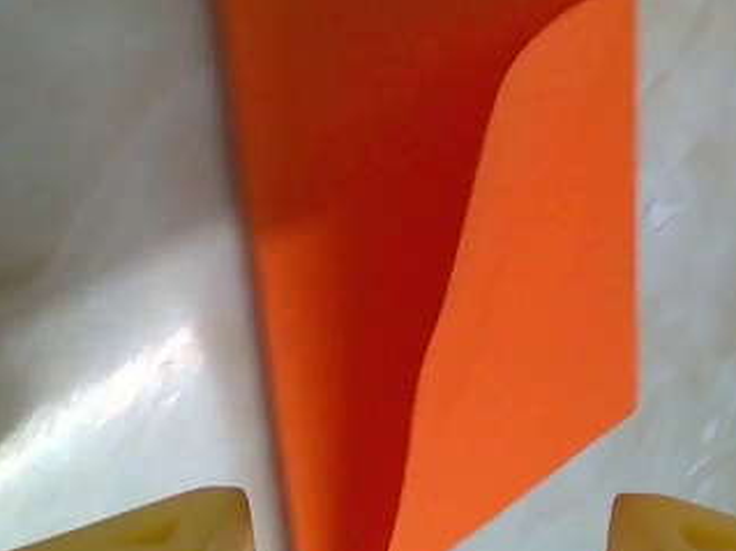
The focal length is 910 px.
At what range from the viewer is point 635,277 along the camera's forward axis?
195 millimetres

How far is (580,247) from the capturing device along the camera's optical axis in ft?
0.581

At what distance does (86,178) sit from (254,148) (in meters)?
0.023

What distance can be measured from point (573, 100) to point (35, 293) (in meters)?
0.103

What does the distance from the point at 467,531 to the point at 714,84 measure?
113 mm

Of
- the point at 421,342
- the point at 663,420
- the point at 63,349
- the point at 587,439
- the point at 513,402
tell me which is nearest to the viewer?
the point at 63,349

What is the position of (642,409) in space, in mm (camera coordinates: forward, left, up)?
(209, -64, -31)

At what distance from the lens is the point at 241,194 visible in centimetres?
12.1

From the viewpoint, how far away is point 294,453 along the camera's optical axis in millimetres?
137

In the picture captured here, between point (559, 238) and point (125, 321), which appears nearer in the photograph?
point (125, 321)

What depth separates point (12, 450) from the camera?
0.355ft

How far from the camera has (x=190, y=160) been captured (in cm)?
11.5

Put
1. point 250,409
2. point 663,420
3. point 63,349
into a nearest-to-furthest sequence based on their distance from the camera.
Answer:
point 63,349, point 250,409, point 663,420

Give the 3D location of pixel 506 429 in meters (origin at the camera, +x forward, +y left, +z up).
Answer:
(0.173, -0.026, -0.029)

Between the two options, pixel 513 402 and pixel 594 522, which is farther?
pixel 594 522

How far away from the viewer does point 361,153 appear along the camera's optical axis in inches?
5.25

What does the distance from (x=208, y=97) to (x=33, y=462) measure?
0.158 feet

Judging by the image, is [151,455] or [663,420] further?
[663,420]

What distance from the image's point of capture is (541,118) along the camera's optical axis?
0.160 meters

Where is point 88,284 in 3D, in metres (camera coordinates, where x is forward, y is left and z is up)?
(0.110, 0.033, -0.001)

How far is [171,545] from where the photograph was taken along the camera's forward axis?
8.0 centimetres

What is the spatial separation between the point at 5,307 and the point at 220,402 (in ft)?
0.110

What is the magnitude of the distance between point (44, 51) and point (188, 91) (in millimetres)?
18
